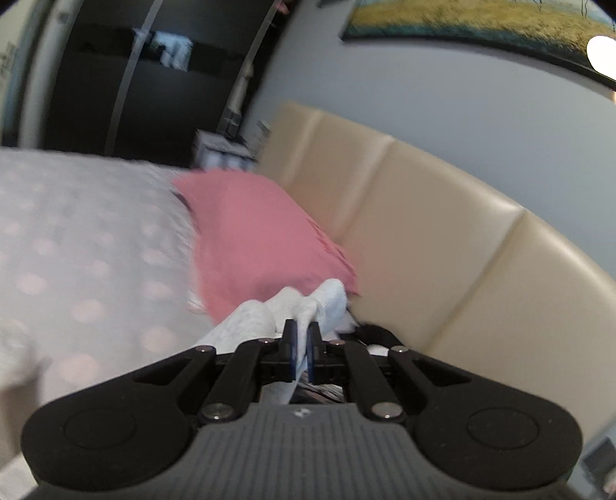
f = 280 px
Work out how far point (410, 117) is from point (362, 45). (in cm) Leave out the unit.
58.2

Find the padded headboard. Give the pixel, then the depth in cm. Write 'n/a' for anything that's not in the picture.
(443, 239), 64.7 cm

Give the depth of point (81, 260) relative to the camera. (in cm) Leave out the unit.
59.7

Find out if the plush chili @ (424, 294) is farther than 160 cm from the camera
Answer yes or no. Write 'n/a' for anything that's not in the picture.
n/a

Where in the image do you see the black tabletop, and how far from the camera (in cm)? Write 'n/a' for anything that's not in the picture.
n/a

